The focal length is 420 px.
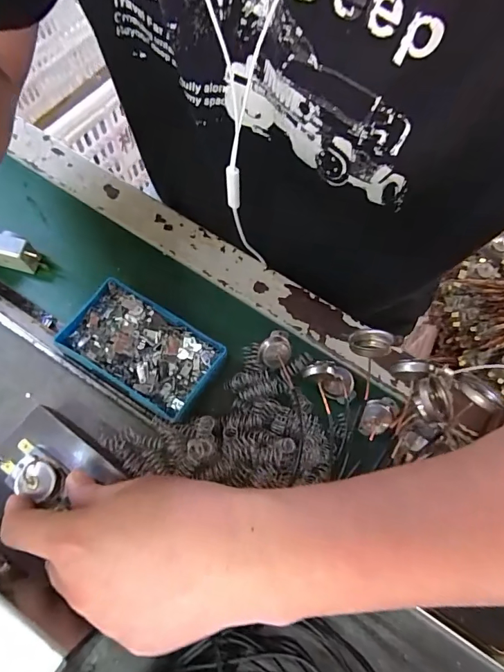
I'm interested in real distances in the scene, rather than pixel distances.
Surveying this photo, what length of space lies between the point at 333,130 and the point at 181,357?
0.189m

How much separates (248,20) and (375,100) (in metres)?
0.081

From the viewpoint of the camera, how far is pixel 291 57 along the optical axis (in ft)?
0.733

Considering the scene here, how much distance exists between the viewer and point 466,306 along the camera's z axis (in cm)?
64.4

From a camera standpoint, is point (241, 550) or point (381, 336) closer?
point (241, 550)

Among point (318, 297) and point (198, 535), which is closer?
point (198, 535)

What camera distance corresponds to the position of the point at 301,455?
0.986 ft

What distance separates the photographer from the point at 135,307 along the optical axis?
1.109 feet

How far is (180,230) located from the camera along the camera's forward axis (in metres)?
0.382

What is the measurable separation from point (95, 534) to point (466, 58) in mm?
256

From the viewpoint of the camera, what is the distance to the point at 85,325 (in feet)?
1.086

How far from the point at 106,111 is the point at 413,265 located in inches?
22.07

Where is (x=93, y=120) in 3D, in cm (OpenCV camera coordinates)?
(-23.2, -31.4, 64.0)

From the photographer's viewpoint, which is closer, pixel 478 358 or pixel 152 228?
pixel 152 228

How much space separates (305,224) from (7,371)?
25.4 centimetres

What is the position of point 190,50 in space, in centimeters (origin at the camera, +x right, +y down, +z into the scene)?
(-3.5, -16.1, 25.0)

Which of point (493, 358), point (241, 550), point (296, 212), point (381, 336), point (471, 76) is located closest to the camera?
point (241, 550)

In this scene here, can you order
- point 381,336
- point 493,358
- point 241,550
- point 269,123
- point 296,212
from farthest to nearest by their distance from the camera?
point 493,358 > point 296,212 > point 269,123 > point 381,336 > point 241,550

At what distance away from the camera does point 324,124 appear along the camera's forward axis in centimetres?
24.2

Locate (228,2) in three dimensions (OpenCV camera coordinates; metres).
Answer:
(-0.012, -0.170, 0.228)

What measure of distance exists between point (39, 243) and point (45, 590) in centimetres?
28.2

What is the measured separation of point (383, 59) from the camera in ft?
0.660

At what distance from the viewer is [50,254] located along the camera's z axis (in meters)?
0.373
